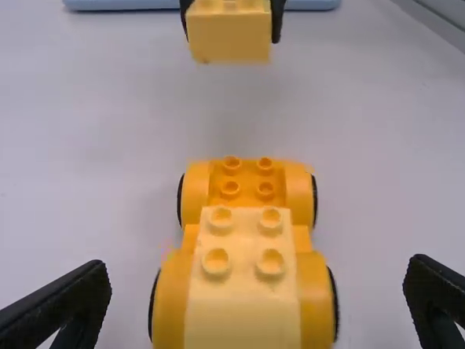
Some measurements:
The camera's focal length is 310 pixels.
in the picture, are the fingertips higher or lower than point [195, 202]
lower

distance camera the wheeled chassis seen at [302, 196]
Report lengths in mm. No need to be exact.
129

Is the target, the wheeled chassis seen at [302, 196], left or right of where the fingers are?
right

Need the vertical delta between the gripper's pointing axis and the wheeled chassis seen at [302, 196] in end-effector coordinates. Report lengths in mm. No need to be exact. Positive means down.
-4

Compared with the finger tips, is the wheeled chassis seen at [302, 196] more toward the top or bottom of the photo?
top

